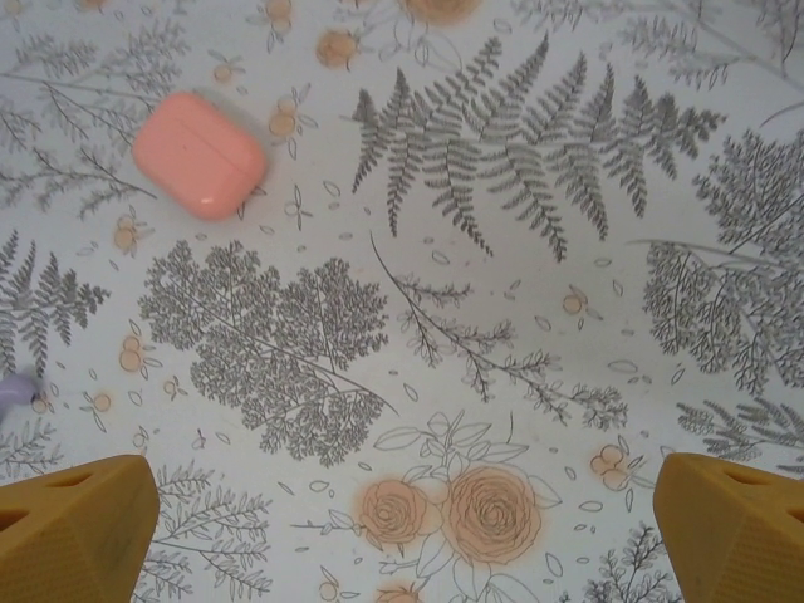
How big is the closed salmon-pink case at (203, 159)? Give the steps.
True span ~ 5.9 cm
Endpoints: (151, 116), (248, 196)
Span in pixels = sqrt((248 - 151)**2 + (196 - 116)**2) = 126 px
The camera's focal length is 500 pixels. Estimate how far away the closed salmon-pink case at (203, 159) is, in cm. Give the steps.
Distance from the camera = focal length * true span / span in pixels = 500 * 5.9 / 126 = 23.4 cm
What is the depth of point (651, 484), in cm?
19.5
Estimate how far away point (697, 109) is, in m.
0.207
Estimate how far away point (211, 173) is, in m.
0.215
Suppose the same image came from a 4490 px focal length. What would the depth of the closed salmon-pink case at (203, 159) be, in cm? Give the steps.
Distance from the camera = focal length * true span / span in pixels = 4490 * 5.9 / 126 = 210.2 cm
